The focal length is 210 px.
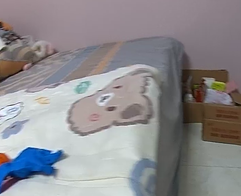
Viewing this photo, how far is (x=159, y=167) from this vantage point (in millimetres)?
344

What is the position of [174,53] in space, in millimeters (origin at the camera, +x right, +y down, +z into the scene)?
(320, -276, 1218)

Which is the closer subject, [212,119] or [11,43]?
[212,119]

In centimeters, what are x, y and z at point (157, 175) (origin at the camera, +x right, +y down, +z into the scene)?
(6.0, 12.2, 31.5)

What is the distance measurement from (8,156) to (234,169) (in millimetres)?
1081

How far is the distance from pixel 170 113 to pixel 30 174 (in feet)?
1.61

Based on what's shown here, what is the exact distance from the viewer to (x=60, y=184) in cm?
28.1

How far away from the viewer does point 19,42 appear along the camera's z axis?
1.47 meters

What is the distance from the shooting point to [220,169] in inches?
39.04

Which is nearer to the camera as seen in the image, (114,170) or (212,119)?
(114,170)

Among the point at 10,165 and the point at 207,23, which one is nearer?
the point at 10,165

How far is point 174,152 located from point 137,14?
4.063 ft

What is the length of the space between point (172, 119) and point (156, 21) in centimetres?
109.0

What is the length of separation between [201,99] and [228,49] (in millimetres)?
500

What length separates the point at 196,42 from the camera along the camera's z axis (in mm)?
1519

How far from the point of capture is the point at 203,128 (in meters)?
1.21

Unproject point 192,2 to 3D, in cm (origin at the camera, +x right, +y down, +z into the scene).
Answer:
(52.0, -73.3, 139.3)

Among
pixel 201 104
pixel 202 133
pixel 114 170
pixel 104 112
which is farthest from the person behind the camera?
pixel 201 104

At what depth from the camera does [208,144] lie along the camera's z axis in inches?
46.76

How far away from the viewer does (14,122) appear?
1.660 feet

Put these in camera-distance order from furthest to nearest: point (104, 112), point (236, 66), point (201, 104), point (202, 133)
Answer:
point (236, 66) → point (201, 104) → point (202, 133) → point (104, 112)

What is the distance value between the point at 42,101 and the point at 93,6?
48.78 inches

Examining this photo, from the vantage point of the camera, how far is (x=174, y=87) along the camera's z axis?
3.035 ft
